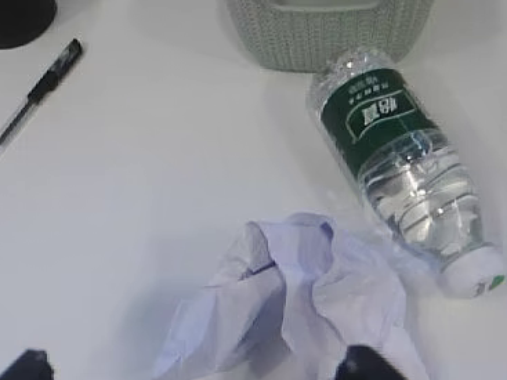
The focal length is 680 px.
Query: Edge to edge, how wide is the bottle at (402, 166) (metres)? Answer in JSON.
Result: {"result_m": 0.059}
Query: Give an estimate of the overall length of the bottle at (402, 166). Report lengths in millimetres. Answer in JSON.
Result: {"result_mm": 171}
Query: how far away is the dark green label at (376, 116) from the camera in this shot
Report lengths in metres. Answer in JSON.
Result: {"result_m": 0.413}
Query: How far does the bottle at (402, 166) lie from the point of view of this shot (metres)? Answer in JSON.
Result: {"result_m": 0.400}
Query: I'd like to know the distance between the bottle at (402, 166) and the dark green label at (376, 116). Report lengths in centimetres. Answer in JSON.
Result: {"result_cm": 3.6}
